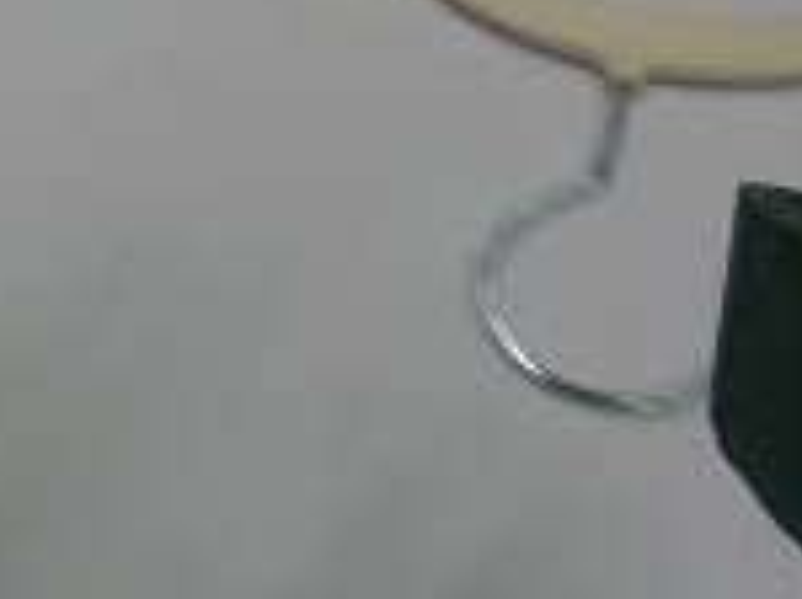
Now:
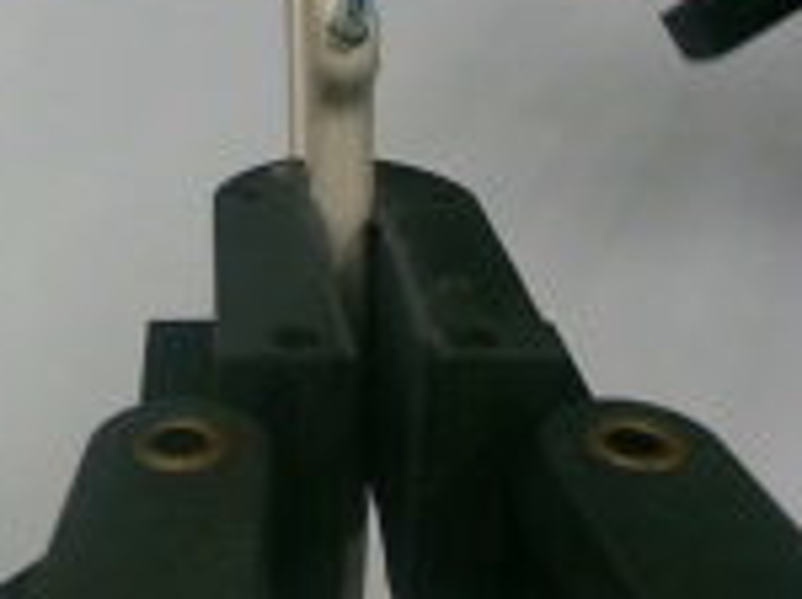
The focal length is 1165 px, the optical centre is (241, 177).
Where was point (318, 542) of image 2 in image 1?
on the gripper
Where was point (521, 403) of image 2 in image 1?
on the gripper
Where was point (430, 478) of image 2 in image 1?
on the gripper
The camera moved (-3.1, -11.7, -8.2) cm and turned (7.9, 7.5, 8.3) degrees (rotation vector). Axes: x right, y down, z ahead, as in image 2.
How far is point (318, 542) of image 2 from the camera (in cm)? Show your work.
Same point in image 1: it moves with the camera, so can't triangulate
Estimated depth: about 8.2 cm
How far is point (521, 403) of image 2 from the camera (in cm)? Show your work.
Same point in image 1: it moves with the camera, so can't triangulate
Estimated depth: about 7.8 cm
